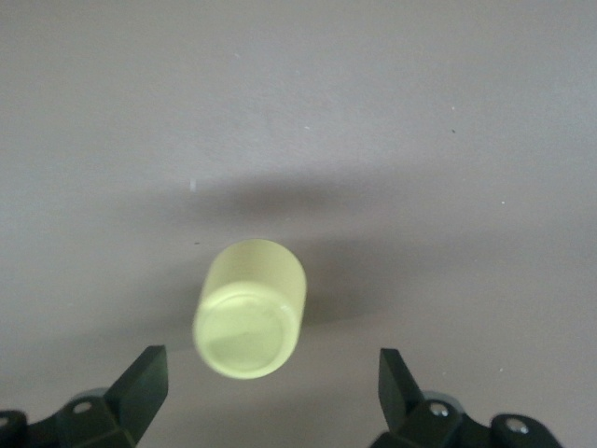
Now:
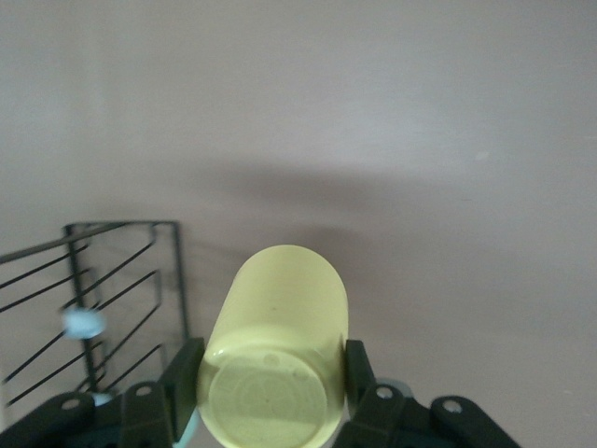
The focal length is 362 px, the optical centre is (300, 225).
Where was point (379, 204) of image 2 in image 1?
[93, 285]
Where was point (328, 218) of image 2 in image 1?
[37, 322]
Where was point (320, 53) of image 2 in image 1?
out of view
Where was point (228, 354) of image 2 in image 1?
moved
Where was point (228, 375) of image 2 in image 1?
moved
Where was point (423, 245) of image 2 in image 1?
[168, 317]
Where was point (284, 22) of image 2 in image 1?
out of view
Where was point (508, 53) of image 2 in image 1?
[173, 57]
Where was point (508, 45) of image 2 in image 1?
[169, 47]
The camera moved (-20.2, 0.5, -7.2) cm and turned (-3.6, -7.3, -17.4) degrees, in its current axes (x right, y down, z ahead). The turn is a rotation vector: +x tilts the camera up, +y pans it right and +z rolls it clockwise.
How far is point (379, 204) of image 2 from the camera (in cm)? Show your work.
Match in image 1: (93, 285)
Lens distortion: small
With the camera's turn undone = (93, 285) rotated by (3.6, 7.3, 17.4) degrees = (146, 206)
Disparity in x = 146 − 379 = -233 px
Pixels from centre = 146 − 300 = -154 px
Depth = (focal length × move right − pixels from centre × move ahead) ÷ disparity = (362 × (-20.2) − (-154) × (-7.2)) ÷ (-233) = (-7312.4 − 1108.8) ÷ (-233) = -8421.2 ÷ (-233) = 36.1 cm
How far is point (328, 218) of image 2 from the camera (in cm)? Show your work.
Match in image 1: (37, 322)
Lens distortion: small
With the camera's turn undone = (37, 322) rotated by (3.6, 7.3, 17.4) degrees = (91, 223)
Disparity in x = 91 − 328 = -237 px
Pixels from centre = 91 − 300 = -209 px
Depth = (focal length × move right − pixels from centre × move ahead) ÷ disparity = (362 × (-20.2) − (-209) × (-7.2)) ÷ (-237) = (-7312.4 − 1504.8) ÷ (-237) = -8817.2 ÷ (-237) = 37.2 cm
